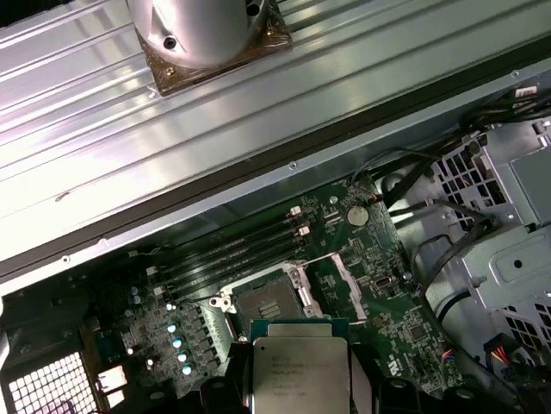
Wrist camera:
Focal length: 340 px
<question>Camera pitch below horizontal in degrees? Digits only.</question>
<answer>81</answer>
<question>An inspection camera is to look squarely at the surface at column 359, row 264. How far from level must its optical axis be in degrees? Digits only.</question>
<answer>88</answer>
